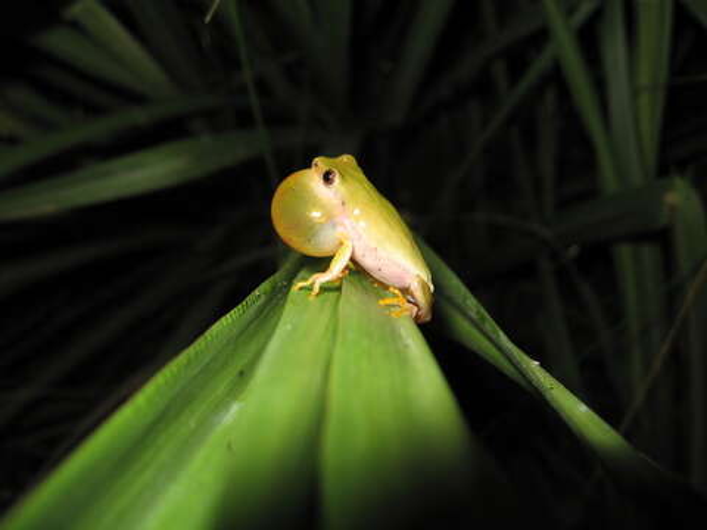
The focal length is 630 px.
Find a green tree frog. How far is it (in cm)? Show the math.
Location: (352, 233)
Edge pixels: (289, 175), (432, 302)
Size in the image = √((432 − 289)² + (302 − 175)²) = 191 px
True size ≈ 2.5 cm
Distance = focal length × true size ÷ size in the image = 630 × 2.5 ÷ 191 = 8.2 cm
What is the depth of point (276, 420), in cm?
5.0
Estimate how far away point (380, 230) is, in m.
0.082
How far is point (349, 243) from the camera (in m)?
0.083
